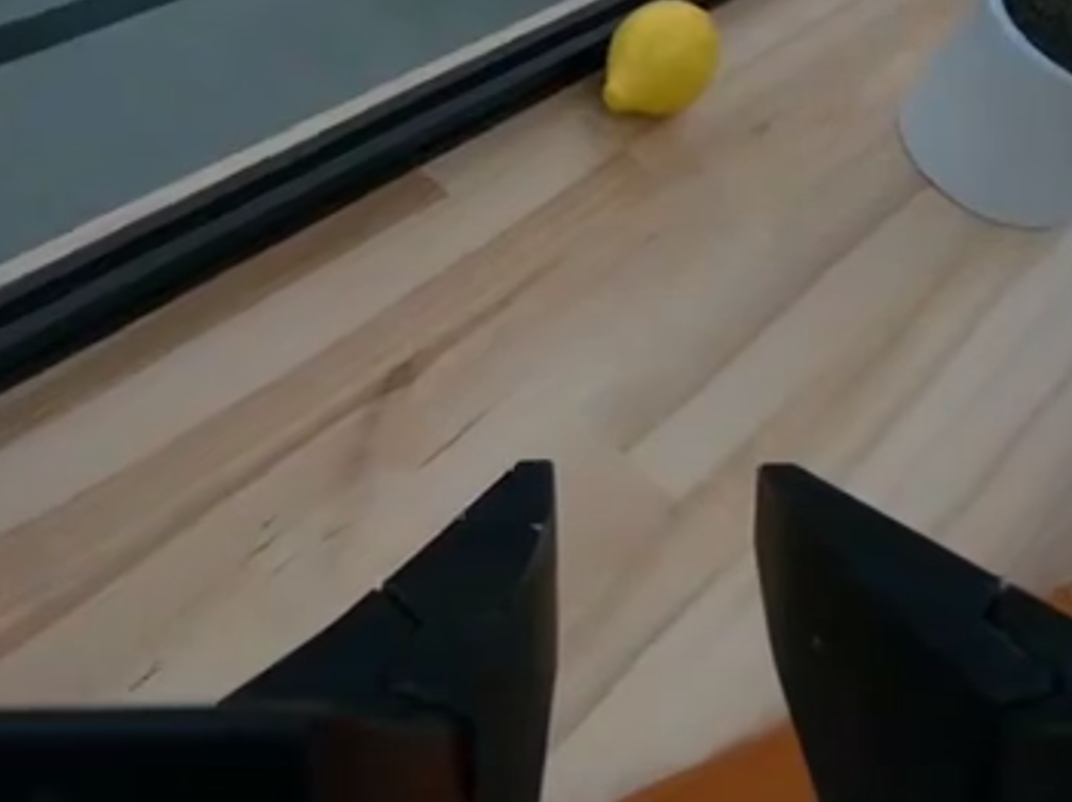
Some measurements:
if the fingers only open to 1.3 inches, is the yellow toy lemon narrow enough for them? Yes or no? No
Given that the yellow toy lemon won't move, must the white pot at column 1024, row 133 go left or right to reach it? Left
